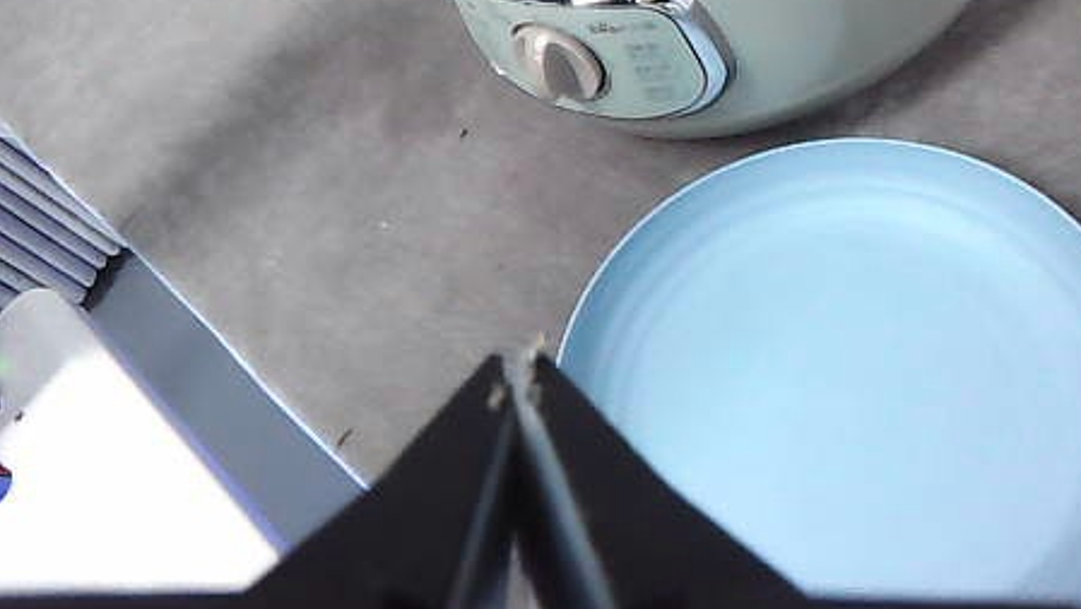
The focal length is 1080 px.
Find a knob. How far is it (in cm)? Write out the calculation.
Location: (554, 61)
Opposite edges: (519, 27), (592, 100)
Apparent span = √((592 − 519)² + (100 − 27)²) = 103 px
Physical span ≈ 4.1 cm
Distance = focal length × physical span / apparent span = 1080 × 4.1 / 103 = 43.0 cm
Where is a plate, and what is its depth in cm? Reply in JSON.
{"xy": [865, 345], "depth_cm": 39.1}
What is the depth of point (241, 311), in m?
0.541
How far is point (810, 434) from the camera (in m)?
0.383
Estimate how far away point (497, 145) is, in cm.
52.7
